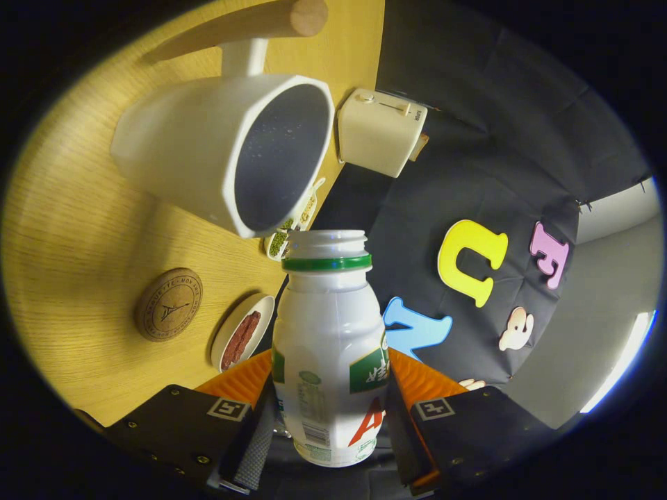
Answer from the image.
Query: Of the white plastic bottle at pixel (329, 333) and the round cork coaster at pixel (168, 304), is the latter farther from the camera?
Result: yes
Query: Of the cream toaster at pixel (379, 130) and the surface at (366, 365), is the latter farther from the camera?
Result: no
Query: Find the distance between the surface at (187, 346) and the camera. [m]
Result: 0.229 m
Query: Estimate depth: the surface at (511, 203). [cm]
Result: 64.2 cm
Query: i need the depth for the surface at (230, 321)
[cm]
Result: 29.0 cm
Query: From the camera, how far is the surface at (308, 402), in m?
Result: 0.082 m
